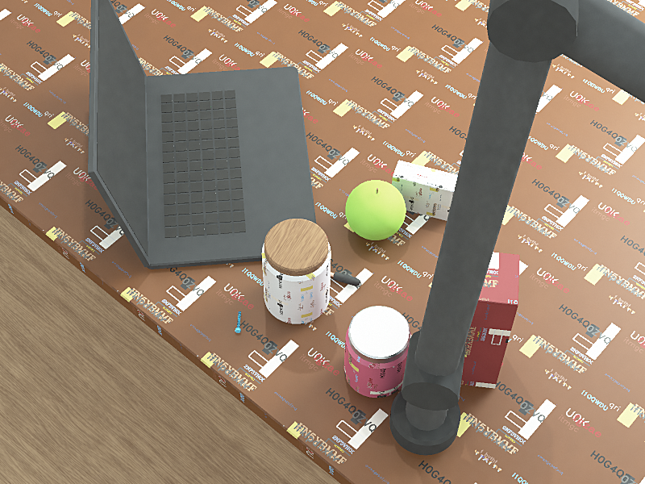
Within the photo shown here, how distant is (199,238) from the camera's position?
5.268 feet

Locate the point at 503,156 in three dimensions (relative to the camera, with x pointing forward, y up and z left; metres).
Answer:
(0.983, 0.072, -0.152)

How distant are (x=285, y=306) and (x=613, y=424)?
0.440 m

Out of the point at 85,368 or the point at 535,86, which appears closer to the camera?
the point at 535,86

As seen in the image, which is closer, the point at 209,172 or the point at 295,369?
the point at 295,369

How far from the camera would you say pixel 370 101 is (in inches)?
69.65

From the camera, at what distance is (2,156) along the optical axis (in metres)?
1.700

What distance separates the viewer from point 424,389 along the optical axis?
1312mm

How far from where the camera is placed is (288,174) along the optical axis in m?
1.671

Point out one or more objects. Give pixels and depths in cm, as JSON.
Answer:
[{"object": "laptop", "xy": [193, 153], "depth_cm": 169.0}, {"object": "plug", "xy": [345, 278], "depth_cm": 157.2}]

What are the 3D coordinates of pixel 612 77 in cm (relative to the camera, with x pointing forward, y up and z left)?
(88.4, 12.5, -21.9)

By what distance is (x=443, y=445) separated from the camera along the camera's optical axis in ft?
4.666

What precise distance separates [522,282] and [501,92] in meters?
0.697

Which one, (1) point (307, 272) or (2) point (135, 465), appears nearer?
(1) point (307, 272)

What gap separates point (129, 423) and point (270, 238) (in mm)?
987

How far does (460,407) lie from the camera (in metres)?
1.475

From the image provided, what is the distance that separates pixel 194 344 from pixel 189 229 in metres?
0.177

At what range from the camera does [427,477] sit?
1.420 metres
